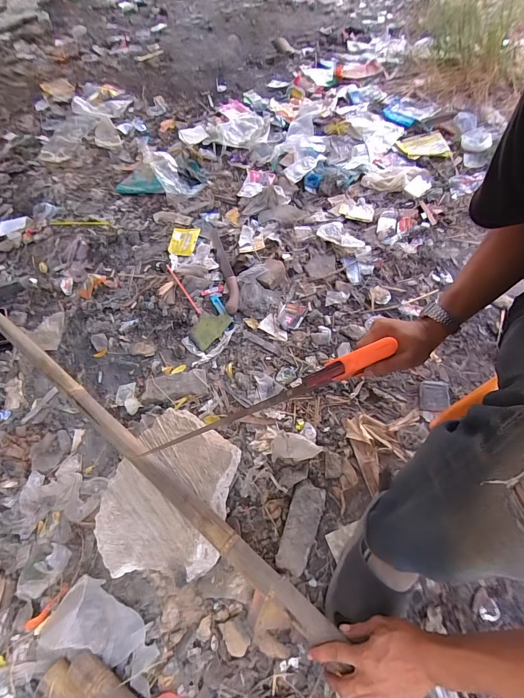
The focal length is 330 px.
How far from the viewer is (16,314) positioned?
1.000 metres

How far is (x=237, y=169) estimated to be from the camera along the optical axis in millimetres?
1310

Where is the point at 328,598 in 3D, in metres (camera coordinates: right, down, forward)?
(0.115, 0.436, 0.580)

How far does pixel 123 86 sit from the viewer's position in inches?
63.35

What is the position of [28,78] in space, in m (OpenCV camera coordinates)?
(-1.210, -1.401, 1.716)

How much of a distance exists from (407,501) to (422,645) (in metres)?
0.230

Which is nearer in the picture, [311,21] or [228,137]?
[228,137]

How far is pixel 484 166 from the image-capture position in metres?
1.172

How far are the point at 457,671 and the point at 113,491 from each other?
0.604 meters

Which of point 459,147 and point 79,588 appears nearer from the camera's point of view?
point 79,588

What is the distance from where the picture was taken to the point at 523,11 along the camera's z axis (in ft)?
5.016

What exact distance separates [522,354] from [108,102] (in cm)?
195.3

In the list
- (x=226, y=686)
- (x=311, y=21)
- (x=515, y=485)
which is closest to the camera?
(x=515, y=485)

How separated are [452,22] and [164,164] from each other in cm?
146.2

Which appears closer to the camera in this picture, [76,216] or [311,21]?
[76,216]

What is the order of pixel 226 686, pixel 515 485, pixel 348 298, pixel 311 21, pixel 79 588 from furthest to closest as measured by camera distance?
pixel 311 21
pixel 348 298
pixel 79 588
pixel 226 686
pixel 515 485

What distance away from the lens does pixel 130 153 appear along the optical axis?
1.419m

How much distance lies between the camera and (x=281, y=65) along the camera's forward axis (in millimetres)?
1649

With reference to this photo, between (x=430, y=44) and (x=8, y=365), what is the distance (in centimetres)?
213.4

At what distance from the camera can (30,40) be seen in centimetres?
183.4

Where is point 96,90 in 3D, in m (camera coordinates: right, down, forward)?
(-0.805, -1.255, 1.610)

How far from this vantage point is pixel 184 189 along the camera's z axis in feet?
4.093

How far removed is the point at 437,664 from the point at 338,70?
6.771 ft
